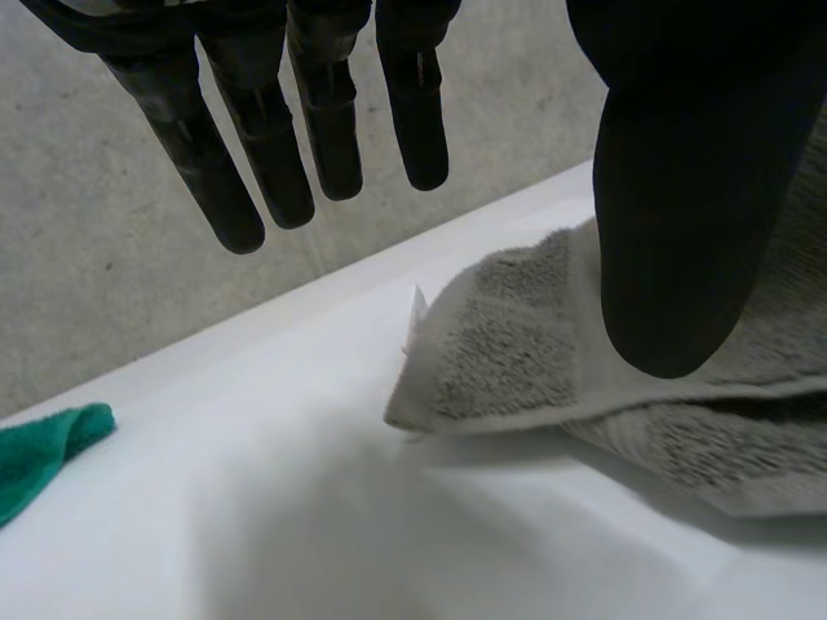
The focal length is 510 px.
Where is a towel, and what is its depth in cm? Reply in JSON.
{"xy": [35, 448], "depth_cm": 28.4}
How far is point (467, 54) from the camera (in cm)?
68.5
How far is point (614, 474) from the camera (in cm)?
16.0
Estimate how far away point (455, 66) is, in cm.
67.9
